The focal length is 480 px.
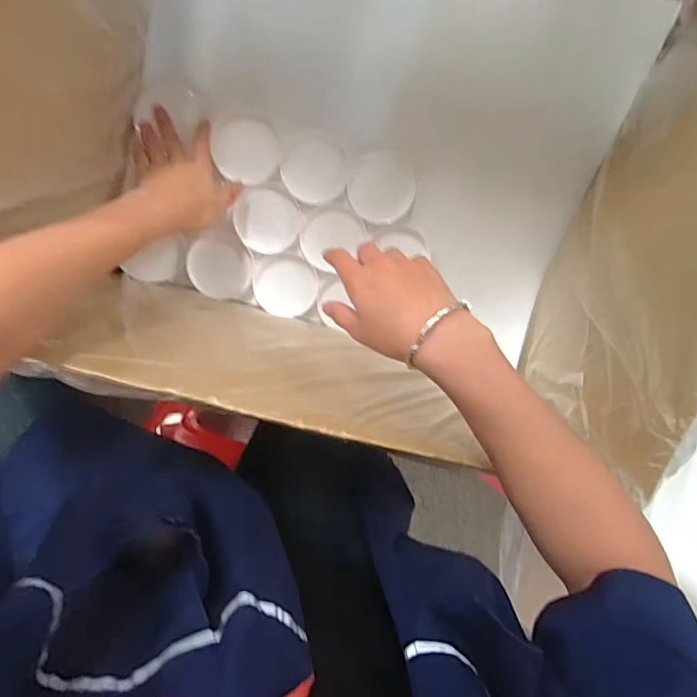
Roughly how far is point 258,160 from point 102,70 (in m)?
0.17

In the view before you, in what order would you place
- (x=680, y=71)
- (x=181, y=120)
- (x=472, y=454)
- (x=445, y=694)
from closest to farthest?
1. (x=445, y=694)
2. (x=472, y=454)
3. (x=680, y=71)
4. (x=181, y=120)

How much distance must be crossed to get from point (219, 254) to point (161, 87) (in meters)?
0.18

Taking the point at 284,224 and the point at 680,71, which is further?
the point at 284,224

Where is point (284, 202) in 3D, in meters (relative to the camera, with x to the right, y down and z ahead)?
(-0.074, -0.169, 0.559)

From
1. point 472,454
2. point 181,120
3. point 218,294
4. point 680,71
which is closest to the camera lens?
point 472,454

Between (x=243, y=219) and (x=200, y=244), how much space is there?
5.8cm

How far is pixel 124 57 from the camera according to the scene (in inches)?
18.11

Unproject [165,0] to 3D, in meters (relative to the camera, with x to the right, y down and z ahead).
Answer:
(-0.185, -0.351, 0.488)

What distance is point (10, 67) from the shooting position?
0.32 m

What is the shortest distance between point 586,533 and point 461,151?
0.45 m

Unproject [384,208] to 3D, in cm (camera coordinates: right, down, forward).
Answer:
(4.2, -16.5, 56.8)

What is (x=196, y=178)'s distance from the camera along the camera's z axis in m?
0.46

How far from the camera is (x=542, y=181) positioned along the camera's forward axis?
1.823ft

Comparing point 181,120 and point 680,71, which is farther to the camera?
point 181,120

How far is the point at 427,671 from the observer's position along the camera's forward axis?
25.6cm

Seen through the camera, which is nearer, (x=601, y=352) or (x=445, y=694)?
(x=445, y=694)

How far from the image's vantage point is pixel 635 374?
0.40 meters

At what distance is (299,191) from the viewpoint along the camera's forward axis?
1.821 feet

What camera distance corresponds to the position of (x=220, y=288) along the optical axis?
0.58 m

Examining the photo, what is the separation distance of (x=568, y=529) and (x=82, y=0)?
0.52m

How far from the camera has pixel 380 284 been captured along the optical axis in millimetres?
350

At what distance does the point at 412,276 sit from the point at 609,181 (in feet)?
0.98
